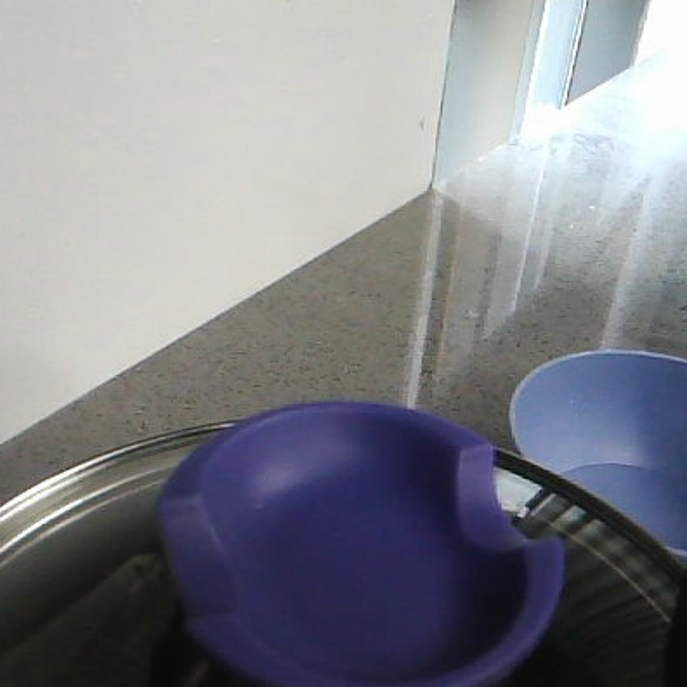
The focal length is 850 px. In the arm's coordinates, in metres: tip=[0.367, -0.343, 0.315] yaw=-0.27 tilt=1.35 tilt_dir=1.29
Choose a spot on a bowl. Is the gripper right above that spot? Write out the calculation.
Bowl: at (356, 573)
Going straight down, the gripper lands at: (426, 651)
Offset right in the picture ≈ -0.011 m
Offset up in the picture ≈ 0.014 m
Picture right, in the arm's axes = (cos(yaw), sin(yaw)) = (cos(-0.27), sin(-0.27)) = (0.964, -0.267)
Picture up, in the arm's axes = (-sin(yaw), cos(yaw)) = (0.267, 0.964)
Move = offset right · picture right + offset up · picture up = -0.011 · (0.964, -0.267) + 0.014 · (0.267, 0.964) = (-0.007, 0.016) m
Goal = tip + move = (0.367, -0.343) + (-0.007, 0.016) = (0.360, -0.327) m
Length of the move = √((-0.007)² + 0.016²) = 0.017 m
Lined up (within 0.02 m)? 0.017 < 0.02, so yes
